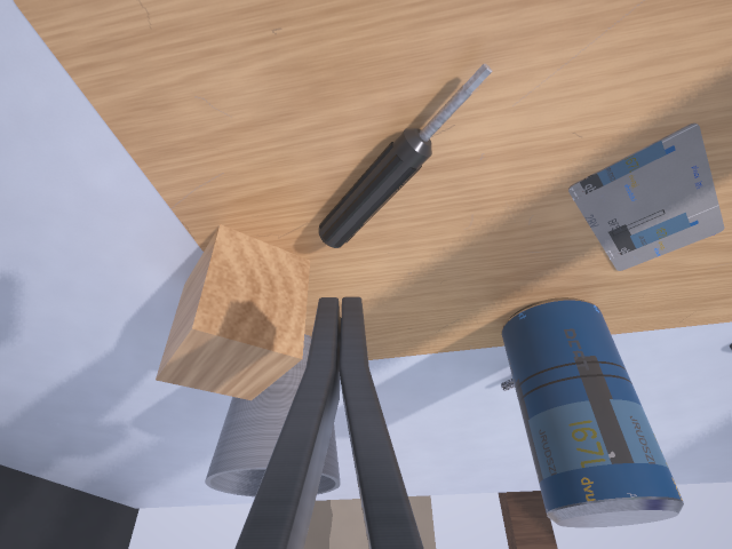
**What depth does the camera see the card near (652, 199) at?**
0.206 meters

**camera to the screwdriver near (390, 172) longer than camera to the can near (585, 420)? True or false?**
false

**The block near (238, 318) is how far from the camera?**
0.192 meters

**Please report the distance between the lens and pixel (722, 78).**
0.159 meters

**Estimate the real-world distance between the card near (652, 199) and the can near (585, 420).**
0.118 meters

